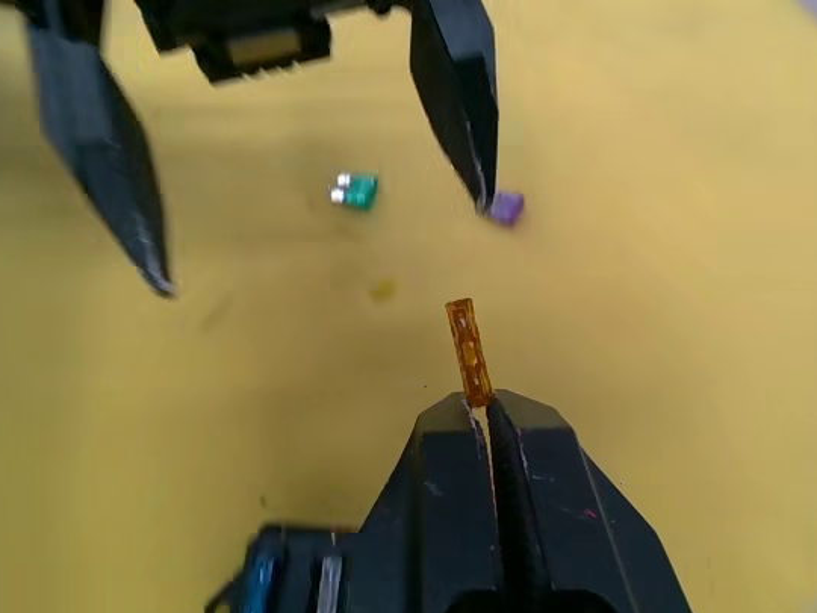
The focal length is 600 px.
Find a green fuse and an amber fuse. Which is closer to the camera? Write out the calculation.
Green fuse: pixel (354, 191), depth ≈ 25.3 cm
Amber fuse: pixel (468, 353), depth ≈ 10.4 cm
Depths: 10.4 < 25.3
Closer: amber fuse
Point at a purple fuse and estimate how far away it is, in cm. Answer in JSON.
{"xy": [506, 206], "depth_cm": 26.1}
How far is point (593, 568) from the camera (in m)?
0.061
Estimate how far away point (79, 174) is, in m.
0.124
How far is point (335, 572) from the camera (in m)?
0.151
